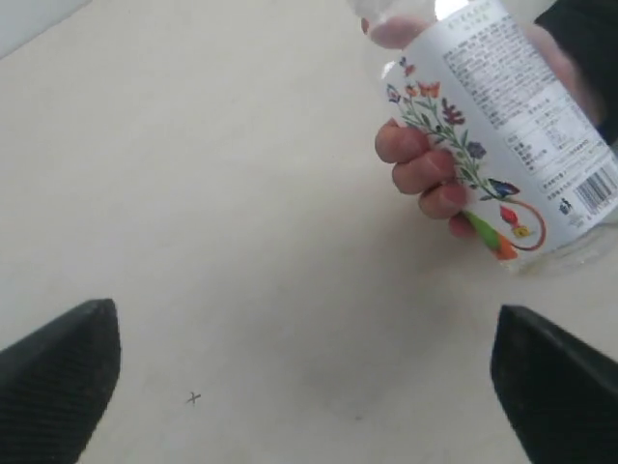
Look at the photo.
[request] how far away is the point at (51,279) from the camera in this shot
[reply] I'd estimate 35.8 centimeters.
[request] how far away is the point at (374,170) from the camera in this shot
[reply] I'd estimate 36.1 centimeters.
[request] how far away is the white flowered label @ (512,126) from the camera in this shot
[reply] I'd estimate 19.5 centimeters.
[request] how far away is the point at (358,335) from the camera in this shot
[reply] I'd estimate 31.1 centimeters.
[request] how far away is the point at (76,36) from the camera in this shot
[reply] I'd estimate 47.1 centimeters.
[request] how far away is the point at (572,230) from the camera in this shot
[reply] I'd estimate 19.5 centimeters.
